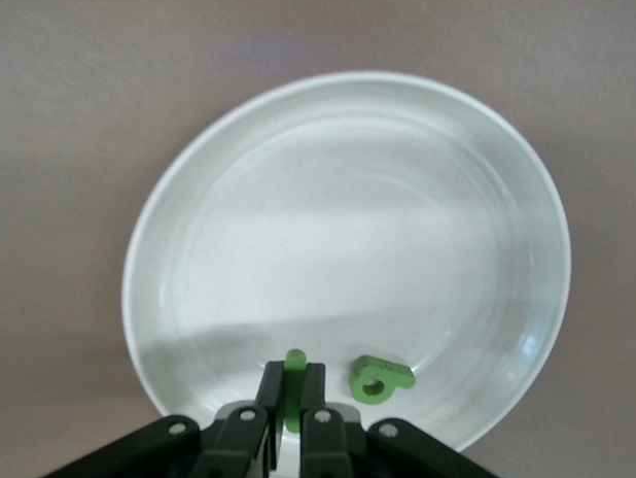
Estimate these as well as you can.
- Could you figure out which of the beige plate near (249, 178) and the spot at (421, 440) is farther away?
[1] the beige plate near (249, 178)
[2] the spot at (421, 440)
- [1] the beige plate near (249, 178)
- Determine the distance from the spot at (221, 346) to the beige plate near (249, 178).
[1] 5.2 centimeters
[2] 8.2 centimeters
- [2] 8.2 centimeters
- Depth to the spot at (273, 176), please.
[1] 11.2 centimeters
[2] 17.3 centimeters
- [2] 17.3 centimeters
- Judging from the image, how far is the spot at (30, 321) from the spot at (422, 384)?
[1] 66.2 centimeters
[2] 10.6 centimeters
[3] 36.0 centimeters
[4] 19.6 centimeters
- [4] 19.6 centimeters
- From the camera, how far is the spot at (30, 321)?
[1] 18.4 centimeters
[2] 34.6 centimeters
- [1] 18.4 centimeters
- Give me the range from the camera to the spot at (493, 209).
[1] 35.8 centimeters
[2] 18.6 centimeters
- [2] 18.6 centimeters
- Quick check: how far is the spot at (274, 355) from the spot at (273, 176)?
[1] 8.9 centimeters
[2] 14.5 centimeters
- [1] 8.9 centimeters
